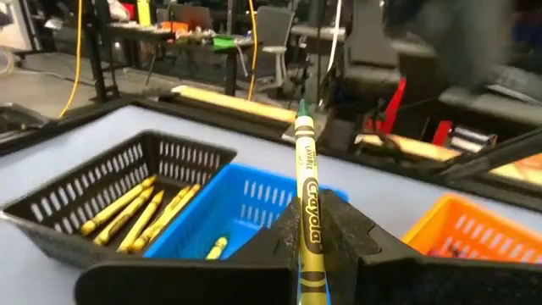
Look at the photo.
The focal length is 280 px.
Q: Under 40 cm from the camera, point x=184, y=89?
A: nope
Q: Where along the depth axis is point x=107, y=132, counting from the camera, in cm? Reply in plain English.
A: The distance from the camera to point x=107, y=132 is 39 cm.
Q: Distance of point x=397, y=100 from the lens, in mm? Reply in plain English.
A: Point x=397, y=100 has a depth from the camera of 698 mm.
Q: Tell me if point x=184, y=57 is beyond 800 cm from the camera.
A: nope
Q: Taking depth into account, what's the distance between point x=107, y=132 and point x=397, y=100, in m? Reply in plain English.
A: The distance separating point x=107, y=132 and point x=397, y=100 is roughly 0.64 m.
